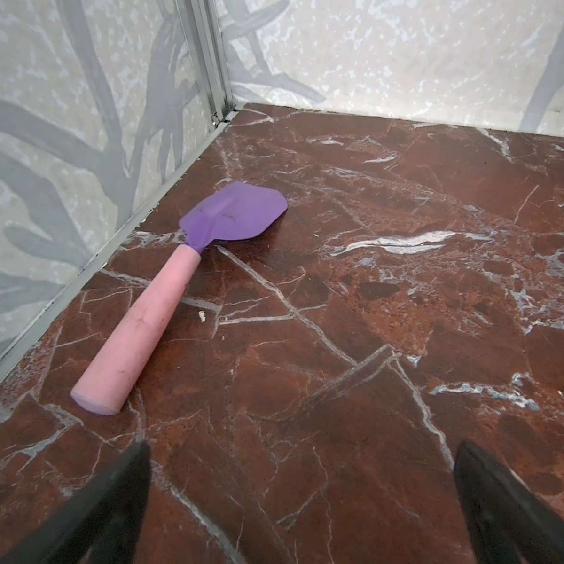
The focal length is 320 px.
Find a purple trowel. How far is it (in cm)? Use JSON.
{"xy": [235, 214], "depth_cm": 24.4}
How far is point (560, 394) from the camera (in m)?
0.17
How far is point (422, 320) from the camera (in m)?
0.20
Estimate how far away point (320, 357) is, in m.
0.19
